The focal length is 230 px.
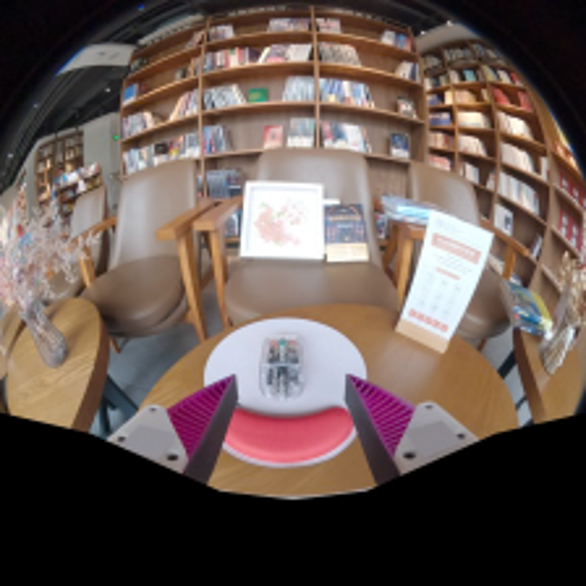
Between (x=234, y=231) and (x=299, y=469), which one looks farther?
(x=234, y=231)

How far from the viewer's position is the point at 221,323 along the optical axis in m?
1.172

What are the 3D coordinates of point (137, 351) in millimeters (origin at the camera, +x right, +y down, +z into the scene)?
(-803, 308, 947)

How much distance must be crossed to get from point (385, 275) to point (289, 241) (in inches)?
14.29

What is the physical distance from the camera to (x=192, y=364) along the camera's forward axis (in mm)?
322

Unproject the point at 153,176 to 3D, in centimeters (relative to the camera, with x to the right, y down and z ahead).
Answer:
(-64.5, -53.2, 80.3)

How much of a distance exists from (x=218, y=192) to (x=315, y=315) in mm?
1630

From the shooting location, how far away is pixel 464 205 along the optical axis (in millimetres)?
810

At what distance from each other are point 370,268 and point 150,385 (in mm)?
1029

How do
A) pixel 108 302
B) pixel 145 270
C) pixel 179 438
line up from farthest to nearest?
pixel 145 270 > pixel 108 302 > pixel 179 438

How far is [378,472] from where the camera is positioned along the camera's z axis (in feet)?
0.229

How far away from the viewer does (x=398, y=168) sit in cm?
173.4

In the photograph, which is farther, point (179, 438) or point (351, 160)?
point (351, 160)

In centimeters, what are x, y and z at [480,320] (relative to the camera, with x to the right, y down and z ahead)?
(59.7, 9.1, 54.1)

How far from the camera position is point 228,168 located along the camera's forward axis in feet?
5.776

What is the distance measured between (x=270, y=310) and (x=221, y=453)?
1.300ft

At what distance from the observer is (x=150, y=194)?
81.7 centimetres

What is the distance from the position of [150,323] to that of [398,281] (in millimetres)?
802

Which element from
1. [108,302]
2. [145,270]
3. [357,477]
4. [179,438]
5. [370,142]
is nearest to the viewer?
[179,438]

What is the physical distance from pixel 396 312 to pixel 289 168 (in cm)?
70.5

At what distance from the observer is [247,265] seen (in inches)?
30.72

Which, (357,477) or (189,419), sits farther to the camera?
(357,477)

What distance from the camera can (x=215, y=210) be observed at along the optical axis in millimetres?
693
